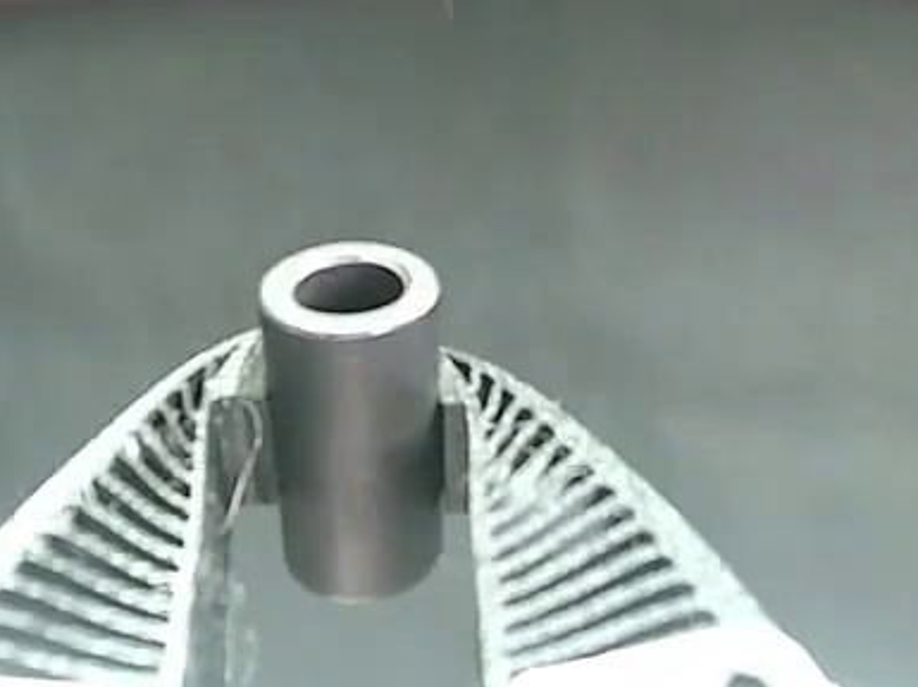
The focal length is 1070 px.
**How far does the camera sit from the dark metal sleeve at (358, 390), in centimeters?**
It's about 10.9 cm away.

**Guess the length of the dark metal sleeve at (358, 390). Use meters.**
I make the dark metal sleeve at (358, 390) about 0.041 m.

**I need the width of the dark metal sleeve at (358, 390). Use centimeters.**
I'd say 1.8 cm.

